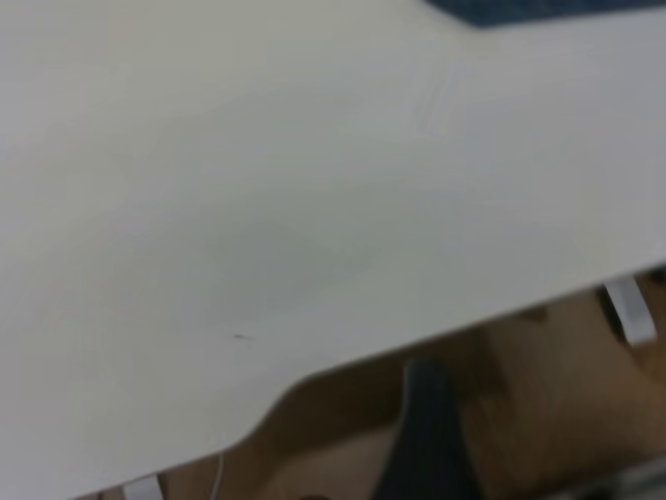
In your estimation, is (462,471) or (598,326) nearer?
(462,471)

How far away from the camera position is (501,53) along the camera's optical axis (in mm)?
454

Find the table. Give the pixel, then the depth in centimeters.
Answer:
(260, 188), 41.1 centimeters

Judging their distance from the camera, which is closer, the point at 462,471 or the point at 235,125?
the point at 462,471

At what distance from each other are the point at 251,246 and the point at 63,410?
140 millimetres

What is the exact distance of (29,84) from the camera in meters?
0.43

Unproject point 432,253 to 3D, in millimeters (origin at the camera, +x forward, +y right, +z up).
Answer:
(401, 58, 2)

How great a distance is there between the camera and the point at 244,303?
1.261 feet

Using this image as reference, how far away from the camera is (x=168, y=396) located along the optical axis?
36.2cm

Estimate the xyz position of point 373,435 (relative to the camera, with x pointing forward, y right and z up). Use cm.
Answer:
(36.3, 1.9, -10.2)

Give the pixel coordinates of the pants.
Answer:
[540, 9]

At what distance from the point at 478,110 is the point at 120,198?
0.799ft

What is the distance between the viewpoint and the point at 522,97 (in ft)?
1.45

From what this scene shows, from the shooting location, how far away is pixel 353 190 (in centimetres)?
41.2

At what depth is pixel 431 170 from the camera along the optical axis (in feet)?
1.38

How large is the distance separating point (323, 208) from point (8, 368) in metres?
0.20

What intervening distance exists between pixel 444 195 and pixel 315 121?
9.9 cm

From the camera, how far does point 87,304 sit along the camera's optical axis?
381 millimetres
